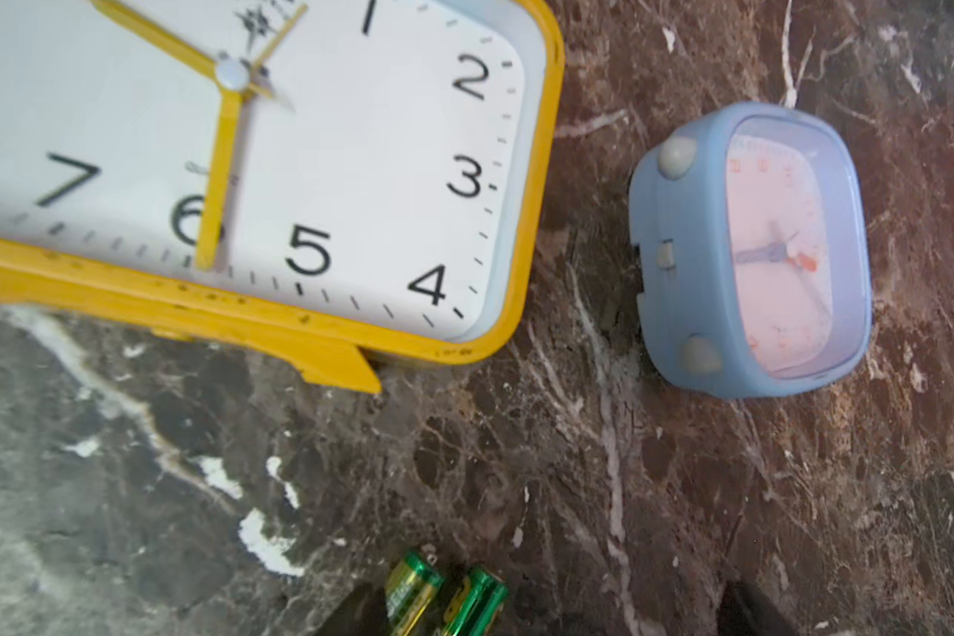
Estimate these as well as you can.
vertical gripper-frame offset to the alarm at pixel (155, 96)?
0.081 meters up in the tool frame.
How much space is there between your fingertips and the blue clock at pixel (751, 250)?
That's about 0.120 meters.
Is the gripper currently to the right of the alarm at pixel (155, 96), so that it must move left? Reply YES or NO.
YES.
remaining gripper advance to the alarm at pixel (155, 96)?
I'd say 0.050 meters.
